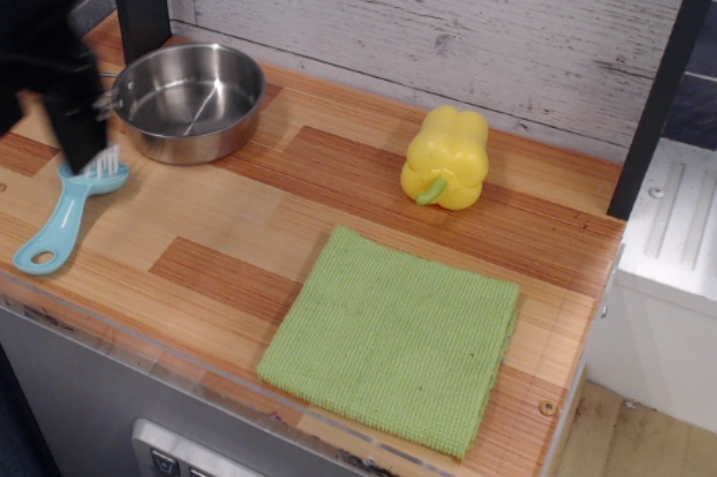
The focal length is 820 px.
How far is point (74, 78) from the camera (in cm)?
34.4
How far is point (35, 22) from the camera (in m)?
0.350
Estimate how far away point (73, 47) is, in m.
0.340
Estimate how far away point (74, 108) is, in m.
0.350
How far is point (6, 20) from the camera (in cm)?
33.6
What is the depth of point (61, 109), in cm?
34.6
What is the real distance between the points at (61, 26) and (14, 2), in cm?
2.3
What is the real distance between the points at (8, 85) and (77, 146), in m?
0.068
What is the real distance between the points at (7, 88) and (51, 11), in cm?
6.5
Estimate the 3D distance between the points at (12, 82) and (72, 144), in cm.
4.2
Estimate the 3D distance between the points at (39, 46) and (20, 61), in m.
0.030
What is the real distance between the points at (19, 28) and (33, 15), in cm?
0.9
